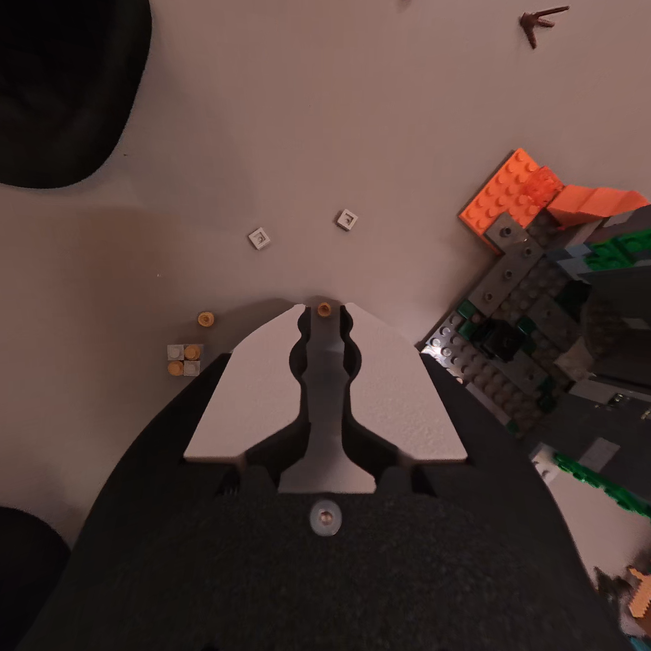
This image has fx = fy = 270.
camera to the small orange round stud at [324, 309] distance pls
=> The depth is 14.9 cm.
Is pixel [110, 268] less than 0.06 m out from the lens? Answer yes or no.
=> No.
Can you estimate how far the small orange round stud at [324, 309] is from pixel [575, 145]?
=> 16.8 cm or so.
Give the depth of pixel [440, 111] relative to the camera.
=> The camera is 14.7 cm from pixel [440, 111].
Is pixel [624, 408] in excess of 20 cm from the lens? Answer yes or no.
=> No.
